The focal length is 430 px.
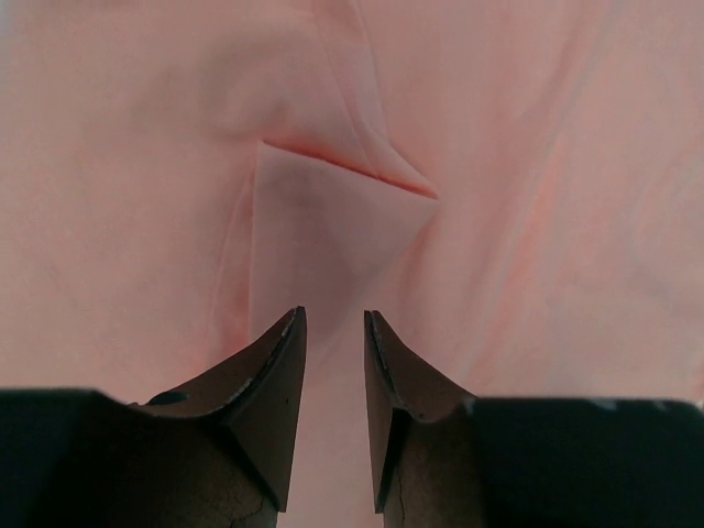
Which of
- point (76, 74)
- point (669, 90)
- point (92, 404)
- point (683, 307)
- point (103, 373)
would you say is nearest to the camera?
point (92, 404)

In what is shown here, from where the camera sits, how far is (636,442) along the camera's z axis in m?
0.031

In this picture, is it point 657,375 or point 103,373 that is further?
point 657,375

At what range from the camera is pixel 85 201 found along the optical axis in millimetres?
148

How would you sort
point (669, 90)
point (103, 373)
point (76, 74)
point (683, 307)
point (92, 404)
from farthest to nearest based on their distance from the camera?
point (683, 307) > point (669, 90) > point (103, 373) > point (76, 74) > point (92, 404)

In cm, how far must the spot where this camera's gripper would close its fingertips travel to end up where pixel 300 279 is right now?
3.1

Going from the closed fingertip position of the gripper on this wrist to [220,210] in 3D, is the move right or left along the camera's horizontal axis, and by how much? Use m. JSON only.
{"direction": "left", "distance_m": 0.043}

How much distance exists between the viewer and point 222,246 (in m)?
0.164

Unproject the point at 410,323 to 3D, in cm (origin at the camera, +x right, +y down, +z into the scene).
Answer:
(2.7, 2.5, 19.2)

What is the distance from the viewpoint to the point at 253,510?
0.076 m

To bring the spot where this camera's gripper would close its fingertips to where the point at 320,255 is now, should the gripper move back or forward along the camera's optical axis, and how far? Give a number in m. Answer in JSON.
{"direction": "forward", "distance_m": 0.025}

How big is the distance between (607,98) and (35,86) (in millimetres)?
227

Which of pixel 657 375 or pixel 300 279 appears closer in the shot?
pixel 300 279

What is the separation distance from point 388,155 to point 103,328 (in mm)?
128

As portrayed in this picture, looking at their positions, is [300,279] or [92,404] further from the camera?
[300,279]

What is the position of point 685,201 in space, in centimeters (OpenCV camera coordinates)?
(17.4, -3.4, 22.1)

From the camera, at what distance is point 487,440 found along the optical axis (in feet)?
0.102

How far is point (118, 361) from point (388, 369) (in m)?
0.122

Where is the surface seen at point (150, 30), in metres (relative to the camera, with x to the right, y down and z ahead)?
(-0.066, -0.079, 0.141)

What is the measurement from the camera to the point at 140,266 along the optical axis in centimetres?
15.8

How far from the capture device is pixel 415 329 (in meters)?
0.194

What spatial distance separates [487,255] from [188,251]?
0.128m

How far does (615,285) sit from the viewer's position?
0.221 metres

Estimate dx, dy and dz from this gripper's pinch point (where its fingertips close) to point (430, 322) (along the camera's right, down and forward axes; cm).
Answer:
(4.2, 0.8, 4.6)

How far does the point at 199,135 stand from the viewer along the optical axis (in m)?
0.153

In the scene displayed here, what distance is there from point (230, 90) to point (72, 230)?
7.4 centimetres

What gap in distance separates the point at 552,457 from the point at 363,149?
151 millimetres
